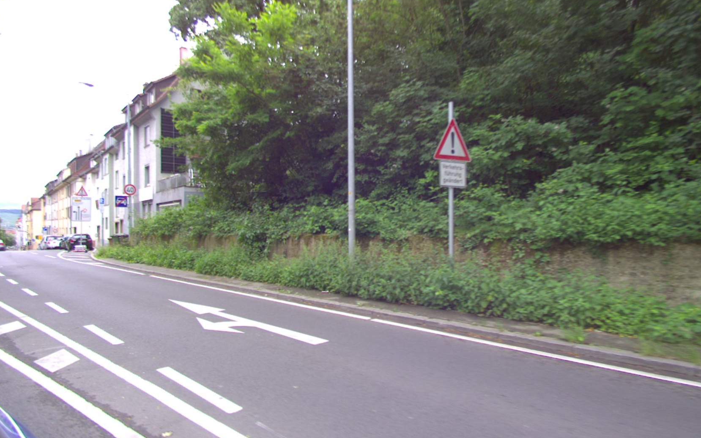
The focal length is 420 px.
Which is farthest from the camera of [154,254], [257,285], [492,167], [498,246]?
[154,254]

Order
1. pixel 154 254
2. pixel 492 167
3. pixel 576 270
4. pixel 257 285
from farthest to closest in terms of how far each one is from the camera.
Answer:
1. pixel 154 254
2. pixel 257 285
3. pixel 492 167
4. pixel 576 270

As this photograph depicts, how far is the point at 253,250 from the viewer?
42.1ft

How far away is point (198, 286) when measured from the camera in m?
11.2

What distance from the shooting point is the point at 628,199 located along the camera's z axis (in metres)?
6.62

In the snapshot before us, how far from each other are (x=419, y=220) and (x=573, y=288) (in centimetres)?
438

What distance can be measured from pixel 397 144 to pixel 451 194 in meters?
2.40

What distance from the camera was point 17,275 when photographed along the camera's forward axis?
1461cm

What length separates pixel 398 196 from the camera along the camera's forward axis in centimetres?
1124

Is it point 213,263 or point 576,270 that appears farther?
point 213,263

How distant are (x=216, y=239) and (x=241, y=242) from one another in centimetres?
191

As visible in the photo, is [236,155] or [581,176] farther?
[236,155]

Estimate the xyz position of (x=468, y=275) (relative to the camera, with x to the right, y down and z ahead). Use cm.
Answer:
(198, 92, 702)

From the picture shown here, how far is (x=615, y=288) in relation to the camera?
5.98 meters

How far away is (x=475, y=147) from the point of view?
1158cm

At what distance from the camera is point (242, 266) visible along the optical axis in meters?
12.3

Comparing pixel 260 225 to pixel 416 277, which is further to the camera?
pixel 260 225

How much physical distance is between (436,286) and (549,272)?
1872 millimetres

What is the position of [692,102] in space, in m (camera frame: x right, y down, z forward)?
(5.50, -1.83, 6.74)

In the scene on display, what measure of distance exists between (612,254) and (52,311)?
9.66 metres

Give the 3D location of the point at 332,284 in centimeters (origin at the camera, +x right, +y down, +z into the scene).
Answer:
(-39, 139, 913)

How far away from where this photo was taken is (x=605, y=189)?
7463 millimetres

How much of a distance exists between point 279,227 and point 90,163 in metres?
53.3
